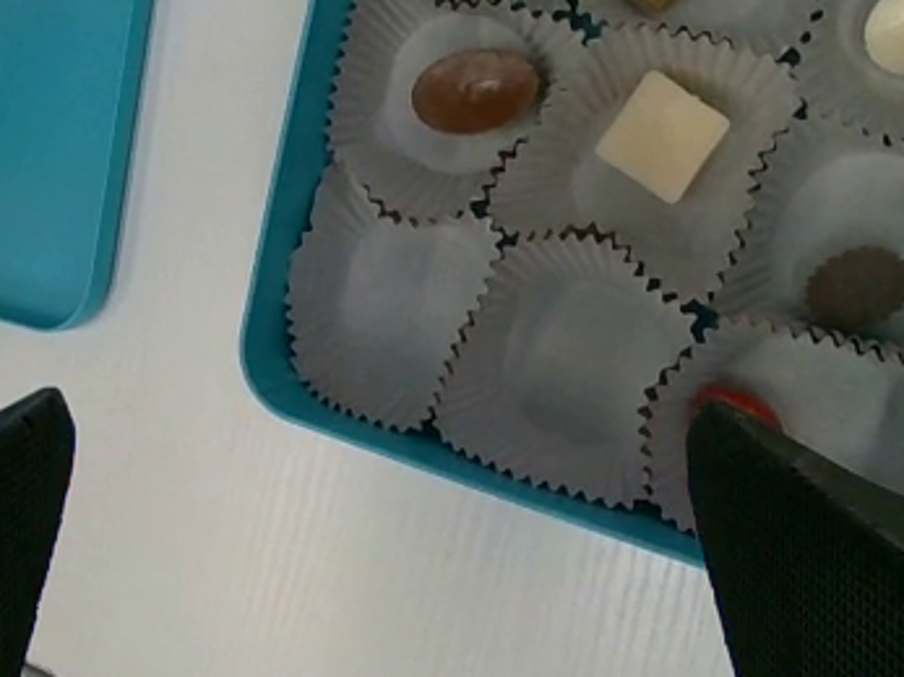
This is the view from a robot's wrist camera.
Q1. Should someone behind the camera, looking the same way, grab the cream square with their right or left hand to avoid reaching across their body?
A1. Right

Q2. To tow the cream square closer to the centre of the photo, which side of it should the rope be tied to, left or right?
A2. Left

